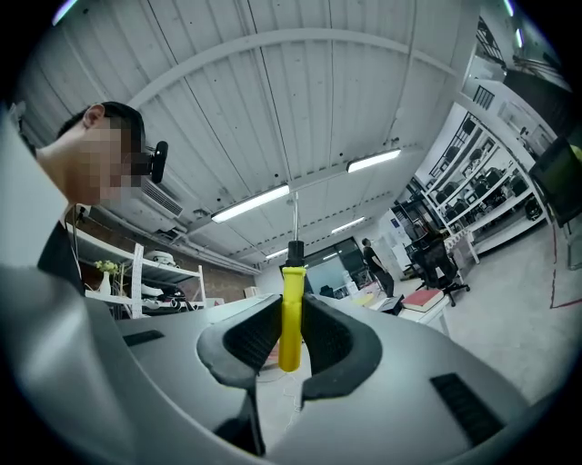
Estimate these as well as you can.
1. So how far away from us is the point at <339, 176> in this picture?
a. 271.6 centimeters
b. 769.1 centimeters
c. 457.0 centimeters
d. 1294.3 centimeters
a
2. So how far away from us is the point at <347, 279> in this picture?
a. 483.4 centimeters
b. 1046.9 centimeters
a
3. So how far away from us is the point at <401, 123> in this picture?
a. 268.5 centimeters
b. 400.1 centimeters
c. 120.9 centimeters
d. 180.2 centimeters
d
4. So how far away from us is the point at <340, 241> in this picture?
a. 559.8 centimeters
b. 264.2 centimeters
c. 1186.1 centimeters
a
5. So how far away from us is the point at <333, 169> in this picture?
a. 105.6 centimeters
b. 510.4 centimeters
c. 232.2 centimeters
c
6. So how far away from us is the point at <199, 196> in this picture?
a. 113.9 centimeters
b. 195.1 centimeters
b
